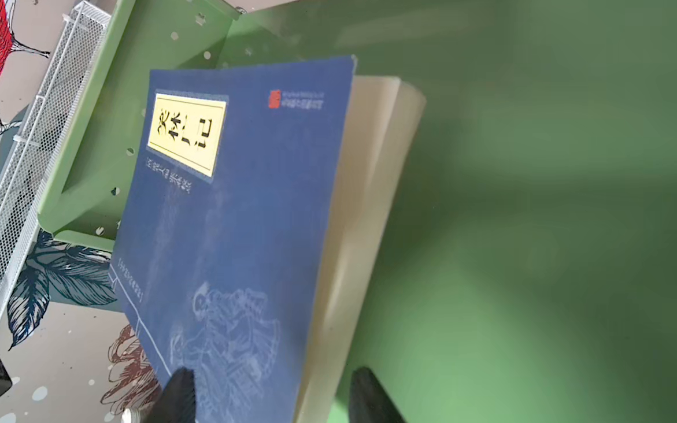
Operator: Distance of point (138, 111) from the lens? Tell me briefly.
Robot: The distance from the camera to point (138, 111) is 266 mm.
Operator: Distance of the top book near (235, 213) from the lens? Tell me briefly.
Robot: The distance from the camera to the top book near (235, 213) is 151 mm.
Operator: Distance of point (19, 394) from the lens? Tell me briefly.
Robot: The distance from the camera to point (19, 394) is 615 mm.
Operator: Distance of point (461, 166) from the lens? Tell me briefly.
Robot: The distance from the camera to point (461, 166) is 141 mm.
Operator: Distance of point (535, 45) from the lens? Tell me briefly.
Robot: The distance from the camera to point (535, 45) is 133 mm.
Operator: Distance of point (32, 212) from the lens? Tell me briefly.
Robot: The distance from the camera to point (32, 212) is 528 mm.
